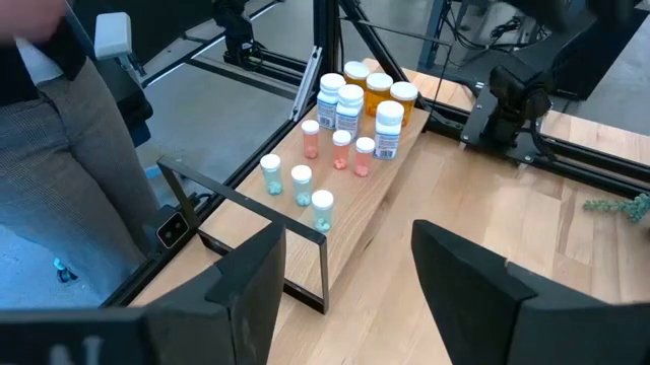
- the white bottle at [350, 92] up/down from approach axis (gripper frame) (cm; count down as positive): -0.6
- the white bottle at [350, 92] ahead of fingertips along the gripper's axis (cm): 42.9
